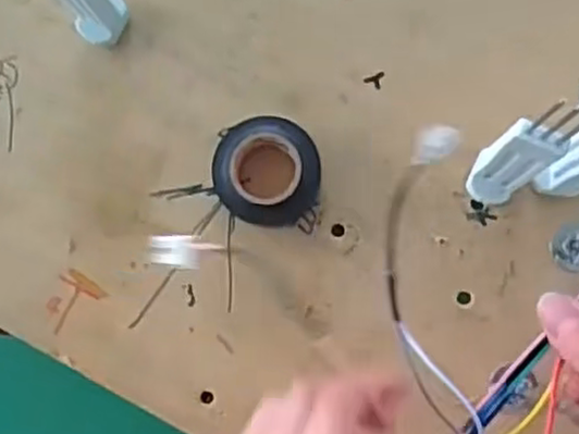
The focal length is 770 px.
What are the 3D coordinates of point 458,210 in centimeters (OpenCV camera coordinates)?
(8.9, -0.3, 40.6)

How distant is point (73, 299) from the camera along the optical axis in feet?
1.357

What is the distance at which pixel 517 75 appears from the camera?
414mm

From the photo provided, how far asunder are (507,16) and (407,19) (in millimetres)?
53

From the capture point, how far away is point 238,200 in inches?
15.52

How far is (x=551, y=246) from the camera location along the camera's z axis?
0.398 m

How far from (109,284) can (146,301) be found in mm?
23

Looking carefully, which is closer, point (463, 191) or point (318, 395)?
point (318, 395)

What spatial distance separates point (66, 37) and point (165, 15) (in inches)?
2.23

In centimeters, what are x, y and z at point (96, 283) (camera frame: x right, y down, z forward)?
(-10.4, 3.6, 41.4)

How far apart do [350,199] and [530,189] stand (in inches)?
3.70

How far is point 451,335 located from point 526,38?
163 mm

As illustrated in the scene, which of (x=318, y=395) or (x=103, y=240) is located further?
(x=103, y=240)

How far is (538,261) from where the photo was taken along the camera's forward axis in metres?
0.399

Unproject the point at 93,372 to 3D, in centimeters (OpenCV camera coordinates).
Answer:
(-10.6, 8.4, 41.2)

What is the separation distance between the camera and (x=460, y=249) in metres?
0.404

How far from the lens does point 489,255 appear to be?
0.403m

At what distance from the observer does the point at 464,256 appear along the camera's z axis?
404 millimetres

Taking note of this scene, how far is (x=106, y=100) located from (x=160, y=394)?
0.540ft

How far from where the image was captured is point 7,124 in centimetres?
42.9

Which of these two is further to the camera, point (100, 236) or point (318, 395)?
point (100, 236)
